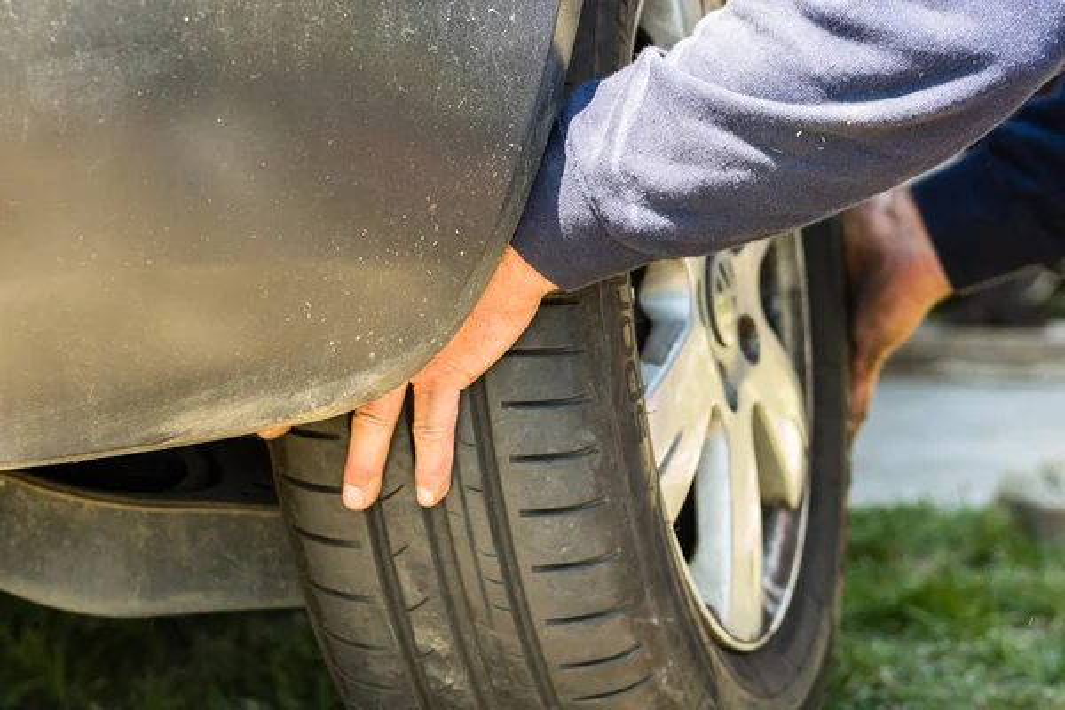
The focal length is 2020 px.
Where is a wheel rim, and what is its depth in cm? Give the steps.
Location: (730, 426)
Edge pixels: (723, 252), (744, 646)
Size in pixels = sqrt((744 - 723)**2 + (646 - 252)**2) = 395 px
Real size ~ 24.0 cm
Distance = focal length * real size / size in pixels = 2020 * 24.0 / 395 = 122.7 cm
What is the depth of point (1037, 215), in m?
1.506
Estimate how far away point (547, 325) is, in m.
0.961
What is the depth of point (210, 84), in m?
0.812
